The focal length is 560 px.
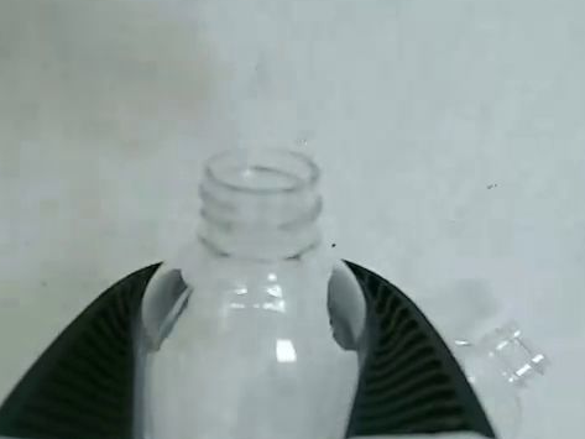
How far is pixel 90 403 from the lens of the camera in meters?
0.090

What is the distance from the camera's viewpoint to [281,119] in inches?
7.29

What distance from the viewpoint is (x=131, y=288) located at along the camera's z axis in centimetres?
11.9

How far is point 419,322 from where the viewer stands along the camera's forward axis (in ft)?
0.366

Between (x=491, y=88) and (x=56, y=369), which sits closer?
(x=56, y=369)

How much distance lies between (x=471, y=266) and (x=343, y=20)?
98 millimetres

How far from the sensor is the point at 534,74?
0.607 ft

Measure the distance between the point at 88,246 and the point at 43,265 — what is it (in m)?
0.018

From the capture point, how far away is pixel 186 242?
0.196 metres

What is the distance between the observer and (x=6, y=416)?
3.30 inches

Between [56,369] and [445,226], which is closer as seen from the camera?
[56,369]

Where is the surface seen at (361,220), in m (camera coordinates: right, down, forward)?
(0.024, 0.000, 0.198)

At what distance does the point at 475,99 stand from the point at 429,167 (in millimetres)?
26

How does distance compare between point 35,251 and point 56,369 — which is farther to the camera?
point 35,251

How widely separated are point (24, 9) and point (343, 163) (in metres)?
0.112

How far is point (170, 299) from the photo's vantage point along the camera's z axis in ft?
0.400

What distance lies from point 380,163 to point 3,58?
127 millimetres

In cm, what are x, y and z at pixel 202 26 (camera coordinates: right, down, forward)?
(-2.8, -6.1, 17.5)

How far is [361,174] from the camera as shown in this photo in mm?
193

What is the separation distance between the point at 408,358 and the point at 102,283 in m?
0.132

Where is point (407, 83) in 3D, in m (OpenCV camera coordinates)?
(0.038, -0.044, 0.184)
